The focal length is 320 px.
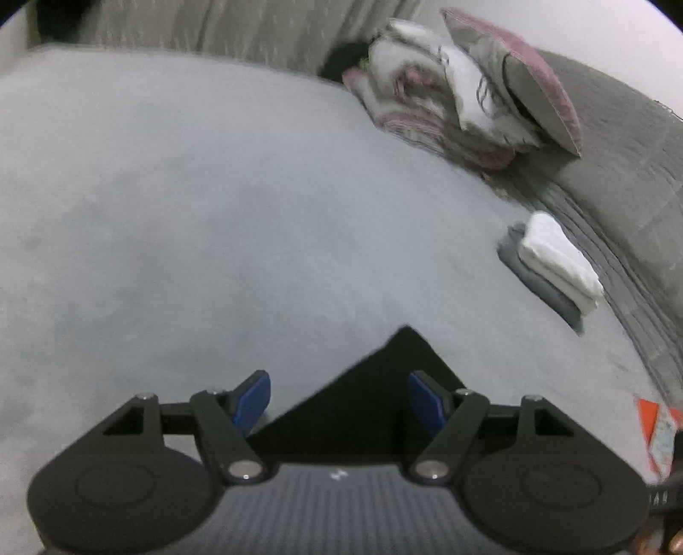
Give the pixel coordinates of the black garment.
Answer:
(379, 396)

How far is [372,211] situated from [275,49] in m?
2.253

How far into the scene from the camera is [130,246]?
0.222 m

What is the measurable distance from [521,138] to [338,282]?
0.867 meters

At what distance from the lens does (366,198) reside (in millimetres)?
432

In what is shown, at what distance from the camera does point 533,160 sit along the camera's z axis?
837 millimetres

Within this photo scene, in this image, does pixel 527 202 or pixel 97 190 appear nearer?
pixel 97 190

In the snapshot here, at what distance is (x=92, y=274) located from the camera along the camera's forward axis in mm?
189

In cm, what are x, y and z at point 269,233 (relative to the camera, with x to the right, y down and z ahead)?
(-6.5, -6.4, 29.8)

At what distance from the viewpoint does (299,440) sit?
168 millimetres

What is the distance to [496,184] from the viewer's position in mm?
870

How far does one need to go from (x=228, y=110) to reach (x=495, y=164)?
0.809 m

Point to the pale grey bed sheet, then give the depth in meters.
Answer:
(213,222), 0.278 meters

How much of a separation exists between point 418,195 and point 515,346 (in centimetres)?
31.1

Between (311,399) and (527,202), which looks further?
(527,202)

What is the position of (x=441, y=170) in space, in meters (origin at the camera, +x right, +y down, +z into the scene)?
(0.261, -0.330, 0.731)

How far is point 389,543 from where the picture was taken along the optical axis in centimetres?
4.0

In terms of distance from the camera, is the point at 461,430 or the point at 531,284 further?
the point at 531,284

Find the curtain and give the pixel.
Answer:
[234, 29]

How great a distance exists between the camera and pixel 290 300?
0.252 meters
